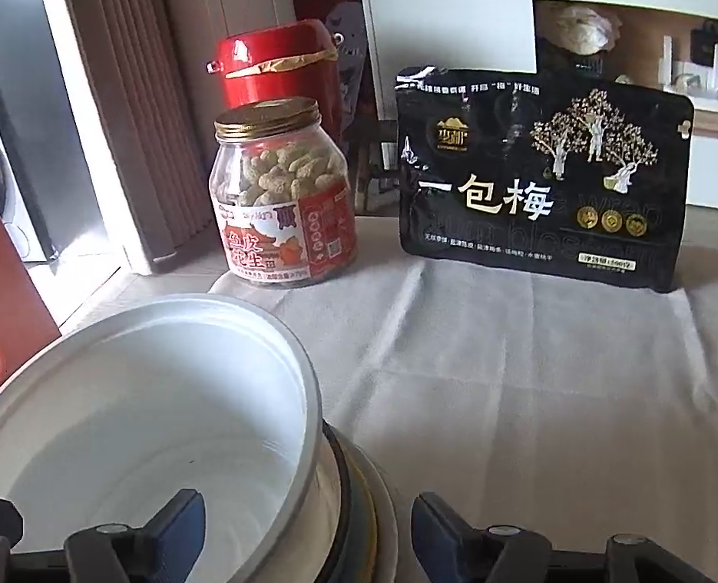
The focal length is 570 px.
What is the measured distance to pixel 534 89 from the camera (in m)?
0.41

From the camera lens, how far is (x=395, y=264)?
50.1 cm

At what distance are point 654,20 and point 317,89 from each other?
112.3cm

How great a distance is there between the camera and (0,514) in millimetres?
153

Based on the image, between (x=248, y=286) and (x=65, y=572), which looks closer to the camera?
(x=65, y=572)

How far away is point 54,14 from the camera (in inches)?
41.60

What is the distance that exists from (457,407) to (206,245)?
1.29 meters

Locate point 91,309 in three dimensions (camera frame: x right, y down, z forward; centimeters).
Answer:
(-66.9, 3.4, 133.3)

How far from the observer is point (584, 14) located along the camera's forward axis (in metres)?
1.39

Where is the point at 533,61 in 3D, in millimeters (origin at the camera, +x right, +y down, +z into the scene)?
(468, -618, 1396)

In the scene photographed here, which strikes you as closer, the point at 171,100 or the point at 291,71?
the point at 291,71

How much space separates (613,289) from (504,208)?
0.11 metres

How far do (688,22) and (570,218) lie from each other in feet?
5.15

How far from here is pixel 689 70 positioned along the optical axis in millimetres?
1515

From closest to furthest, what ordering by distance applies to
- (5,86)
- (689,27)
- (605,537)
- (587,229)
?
(605,537) < (587,229) < (5,86) < (689,27)

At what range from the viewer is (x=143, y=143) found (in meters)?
1.35

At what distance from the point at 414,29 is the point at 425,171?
1.15 meters

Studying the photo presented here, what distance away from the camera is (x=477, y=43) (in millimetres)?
1411

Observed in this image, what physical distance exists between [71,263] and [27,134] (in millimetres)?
425

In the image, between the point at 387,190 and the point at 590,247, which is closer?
the point at 590,247

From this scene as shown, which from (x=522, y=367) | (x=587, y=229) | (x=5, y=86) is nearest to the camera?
(x=522, y=367)

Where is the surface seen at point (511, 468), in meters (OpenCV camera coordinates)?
(0.086, 0.095, 0.300)

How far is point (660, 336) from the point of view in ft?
1.25
